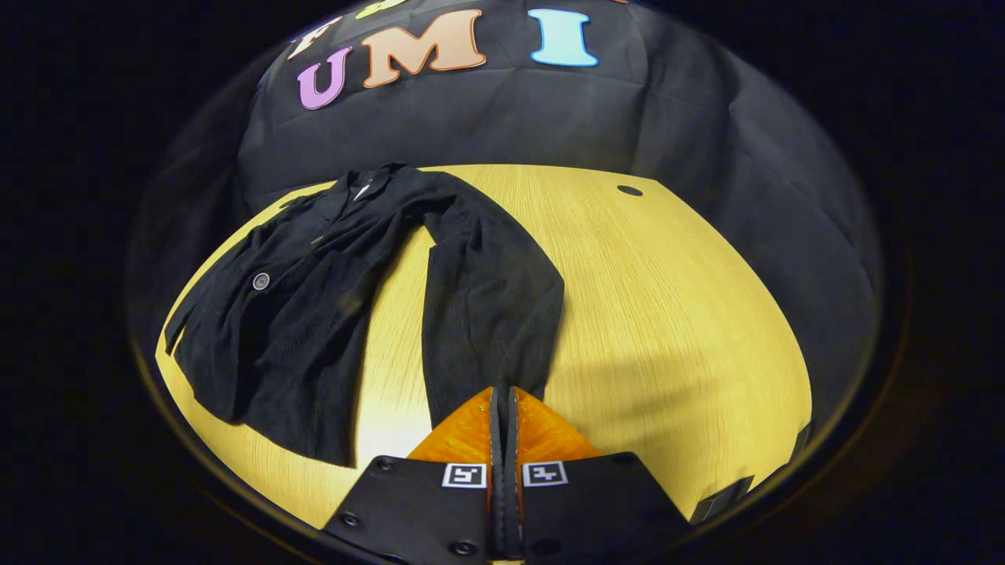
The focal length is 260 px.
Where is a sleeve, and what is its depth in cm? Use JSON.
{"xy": [493, 283], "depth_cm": 20.8}
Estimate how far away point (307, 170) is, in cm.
59.2
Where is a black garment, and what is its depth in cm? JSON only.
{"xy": [371, 209], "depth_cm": 32.2}
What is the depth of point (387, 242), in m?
0.25
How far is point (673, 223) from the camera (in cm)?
30.6
